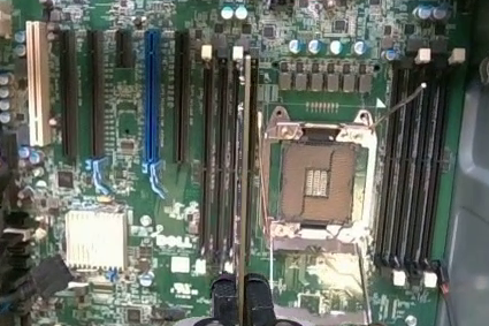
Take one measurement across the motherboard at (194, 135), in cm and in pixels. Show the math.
Real size ≈ 31.5 cm
Endpoints: (5, 134), (457, 137)
Size in pixels = √((457 - 5)² + (137 - 134)²) = 452 px
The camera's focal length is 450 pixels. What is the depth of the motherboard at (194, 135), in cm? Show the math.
Distance = focal length × real size / size in pixels = 450 × 31.5 / 452 = 31.4 cm
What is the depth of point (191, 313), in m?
0.34
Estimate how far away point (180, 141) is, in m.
0.32
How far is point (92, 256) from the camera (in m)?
0.34
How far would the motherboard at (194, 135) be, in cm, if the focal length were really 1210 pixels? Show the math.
Distance = focal length × real size / size in pixels = 1210 × 31.5 / 452 = 84.3 cm
